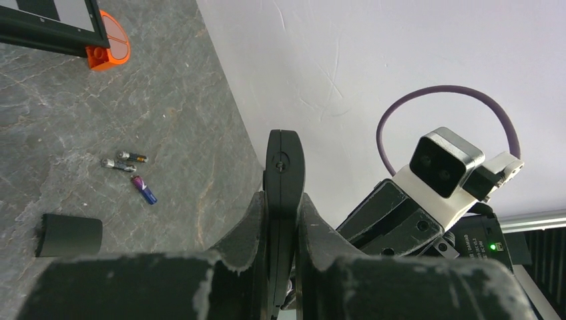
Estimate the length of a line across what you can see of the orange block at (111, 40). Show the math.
Actual span: about 6.3 cm
Edge pixels: (101, 70), (118, 23)
Apparent span = sqrt((118 - 101)^2 + (70 - 23)^2) = 50 px
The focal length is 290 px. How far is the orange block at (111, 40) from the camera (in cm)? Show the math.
Distance = focal length * actual span / apparent span = 290 * 6.3 / 50 = 36.5 cm
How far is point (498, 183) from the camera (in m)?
0.201
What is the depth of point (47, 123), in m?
0.283
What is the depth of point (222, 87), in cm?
66.7
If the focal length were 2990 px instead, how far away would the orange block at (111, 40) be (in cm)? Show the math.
Distance = focal length * actual span / apparent span = 2990 * 6.3 / 50 = 376.7 cm
